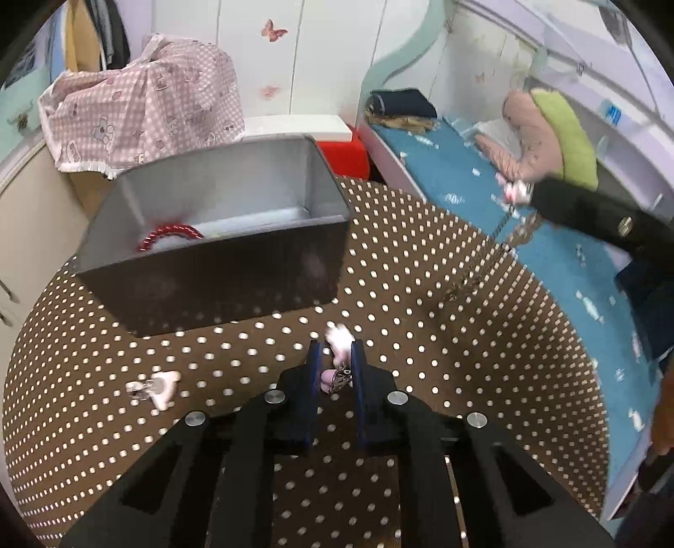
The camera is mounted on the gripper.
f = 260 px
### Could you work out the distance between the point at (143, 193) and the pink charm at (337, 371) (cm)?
approximately 18.0 cm

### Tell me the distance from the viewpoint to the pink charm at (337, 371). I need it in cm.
approximately 12.7 cm

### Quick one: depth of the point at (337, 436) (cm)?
approximately 11.7 cm

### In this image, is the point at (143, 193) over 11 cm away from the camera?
yes

